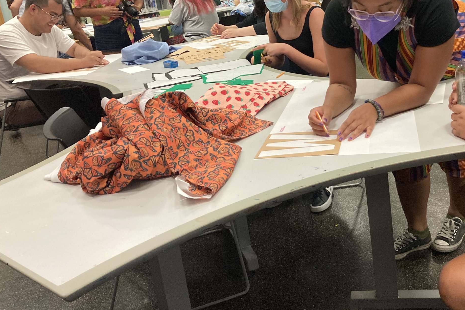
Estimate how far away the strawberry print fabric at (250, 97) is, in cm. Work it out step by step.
Edge pixels: (199, 98), (286, 94)
Actual span ≈ 34.3 cm
Span in pixels = sqrt((286 - 199)^2 + (98 - 94)^2) = 87 px
Focal length ≈ 440 px
Depth = focal length * actual span / span in pixels = 440 * 34.3 / 87 = 173.5 cm
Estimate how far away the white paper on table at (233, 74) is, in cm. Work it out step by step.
Edge pixels: (203, 79), (262, 68)
Actual span ≈ 30.8 cm
Span in pixels = sqrt((262 - 203)^2 + (79 - 68)^2) = 60 px
Depth = focal length * actual span / span in pixels = 440 * 30.8 / 60 = 225.9 cm
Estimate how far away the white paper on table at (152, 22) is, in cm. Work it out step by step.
Edge pixels: (139, 25), (168, 20)
Actual span ≈ 34.6 cm
Span in pixels = sqrt((168 - 139)^2 + (25 - 20)^2) = 29 px
Depth = focal length * actual span / span in pixels = 440 * 34.6 / 29 = 525.0 cm
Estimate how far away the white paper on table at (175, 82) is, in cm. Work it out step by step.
Edge pixels: (144, 86), (200, 76)
Actual span ≈ 28.7 cm
Span in pixels = sqrt((200 - 144)^2 + (86 - 76)^2) = 57 px
Depth = focal length * actual span / span in pixels = 440 * 28.7 / 57 = 221.5 cm
